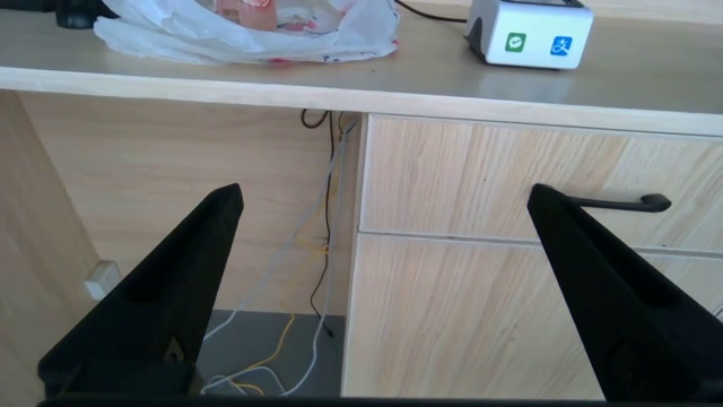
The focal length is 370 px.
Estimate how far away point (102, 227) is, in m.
1.105
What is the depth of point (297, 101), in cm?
31.5
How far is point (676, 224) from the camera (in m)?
0.369
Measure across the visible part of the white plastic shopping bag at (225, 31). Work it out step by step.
Physical size ≈ 30.0 cm
Opposite edges: (95, 31), (395, 31)
Size in pixels = 395 − 95 = 300 px
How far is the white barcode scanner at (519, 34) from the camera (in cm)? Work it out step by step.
Physical size ≈ 12.4 cm
Opposite edges: (467, 34), (589, 34)
Size in pixels = 589 − 467 = 122 px
Depth = focal length × physical size ÷ size in pixels = 370 × 12.4 ÷ 122 = 37.6 cm
